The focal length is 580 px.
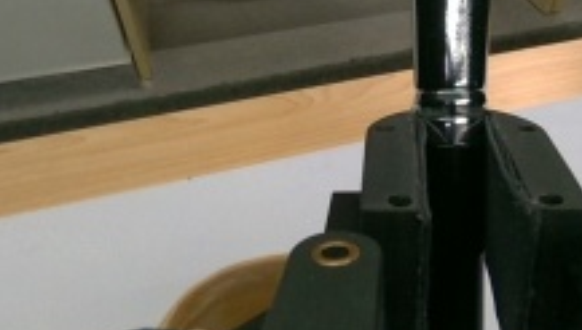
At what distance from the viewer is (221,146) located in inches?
16.77

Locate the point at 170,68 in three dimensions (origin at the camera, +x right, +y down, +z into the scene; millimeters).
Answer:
(-303, -251, 1554)

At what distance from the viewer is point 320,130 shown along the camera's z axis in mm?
429

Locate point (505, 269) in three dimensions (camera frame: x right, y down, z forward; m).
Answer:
(0.029, 0.014, 0.076)

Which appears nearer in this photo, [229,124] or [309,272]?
[309,272]

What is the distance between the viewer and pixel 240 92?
57.36 inches

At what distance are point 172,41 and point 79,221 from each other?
1.353m

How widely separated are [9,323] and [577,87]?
1.364 ft

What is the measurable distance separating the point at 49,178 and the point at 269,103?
157 mm

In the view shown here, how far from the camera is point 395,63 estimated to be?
1502mm

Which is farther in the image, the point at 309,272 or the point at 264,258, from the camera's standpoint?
the point at 264,258

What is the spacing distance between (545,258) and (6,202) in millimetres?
398

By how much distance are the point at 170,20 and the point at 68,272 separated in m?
1.497

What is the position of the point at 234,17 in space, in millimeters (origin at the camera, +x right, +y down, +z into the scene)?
(-158, -431, 1720)

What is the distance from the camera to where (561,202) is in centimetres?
6.6

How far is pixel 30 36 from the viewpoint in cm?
137.7

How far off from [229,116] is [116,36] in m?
1.073

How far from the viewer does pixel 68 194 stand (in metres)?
0.406

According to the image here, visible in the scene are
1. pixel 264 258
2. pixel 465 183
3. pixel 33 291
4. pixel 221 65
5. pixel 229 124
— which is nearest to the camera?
pixel 465 183

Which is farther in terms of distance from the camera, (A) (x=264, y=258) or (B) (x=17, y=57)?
(B) (x=17, y=57)

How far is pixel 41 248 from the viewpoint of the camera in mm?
349

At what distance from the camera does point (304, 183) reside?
0.365 metres

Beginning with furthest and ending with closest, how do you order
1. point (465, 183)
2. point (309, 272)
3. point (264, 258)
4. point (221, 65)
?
point (221, 65), point (264, 258), point (465, 183), point (309, 272)
